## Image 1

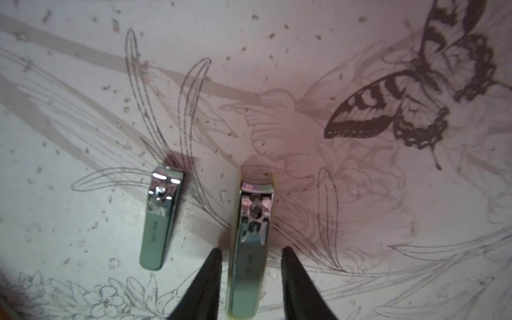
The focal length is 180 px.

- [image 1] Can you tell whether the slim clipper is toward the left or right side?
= left
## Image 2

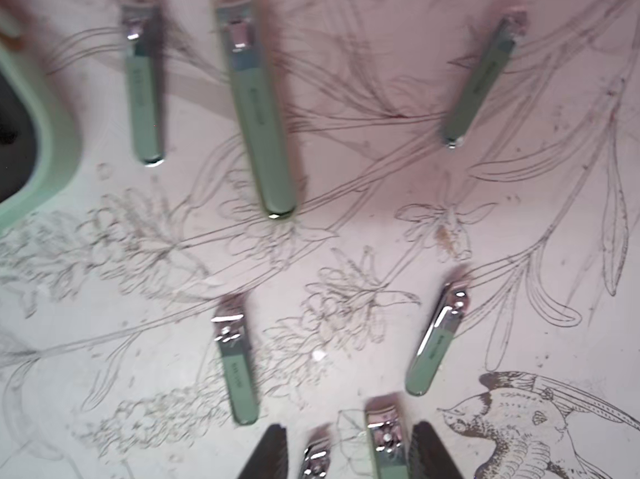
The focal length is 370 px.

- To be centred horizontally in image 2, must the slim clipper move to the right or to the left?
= left
